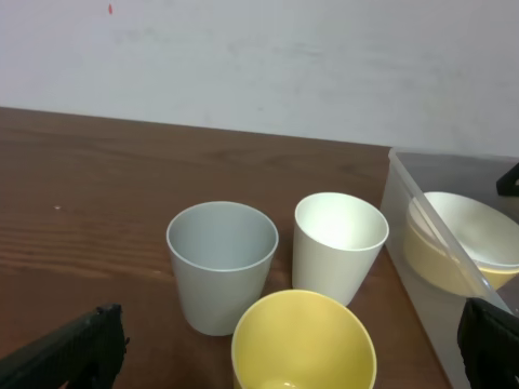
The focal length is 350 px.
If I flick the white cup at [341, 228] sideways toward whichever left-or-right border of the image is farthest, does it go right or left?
Left.
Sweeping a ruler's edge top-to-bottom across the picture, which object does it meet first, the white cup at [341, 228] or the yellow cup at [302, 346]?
The white cup.
